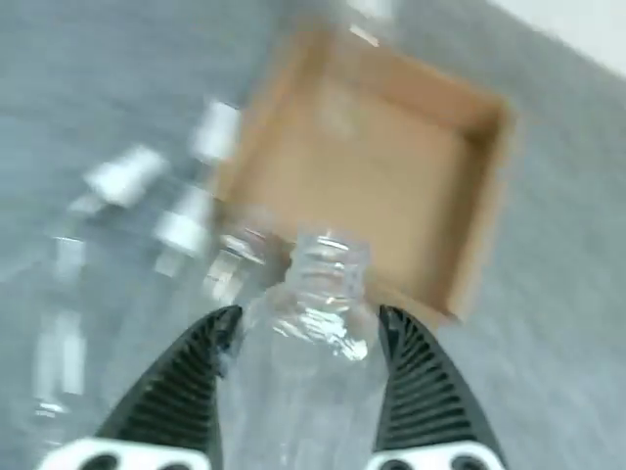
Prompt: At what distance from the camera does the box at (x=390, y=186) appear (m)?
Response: Around 0.305 meters.

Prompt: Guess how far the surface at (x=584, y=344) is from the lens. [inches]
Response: Somewhere near 11.3 inches.

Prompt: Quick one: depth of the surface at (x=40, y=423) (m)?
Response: Maybe 0.232 meters.

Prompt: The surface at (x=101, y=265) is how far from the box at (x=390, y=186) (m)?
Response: Around 0.191 meters.

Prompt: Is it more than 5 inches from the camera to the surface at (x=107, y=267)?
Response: yes

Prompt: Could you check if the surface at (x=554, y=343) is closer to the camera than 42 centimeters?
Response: yes

